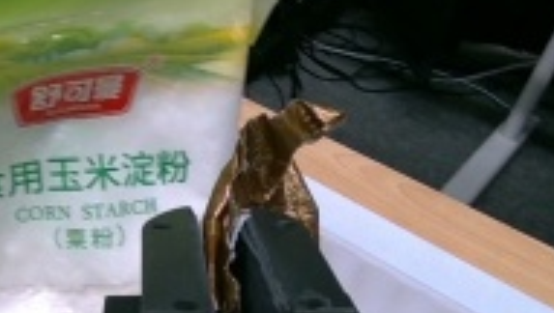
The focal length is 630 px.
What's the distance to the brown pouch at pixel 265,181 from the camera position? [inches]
Maybe 4.4 in.
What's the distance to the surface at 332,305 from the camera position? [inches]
Maybe 3.1 in.
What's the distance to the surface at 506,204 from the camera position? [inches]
Maybe 59.9 in.
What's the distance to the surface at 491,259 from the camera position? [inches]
Maybe 15.8 in.
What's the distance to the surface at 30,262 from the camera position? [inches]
Maybe 7.6 in.
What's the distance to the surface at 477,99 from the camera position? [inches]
Maybe 74.1 in.
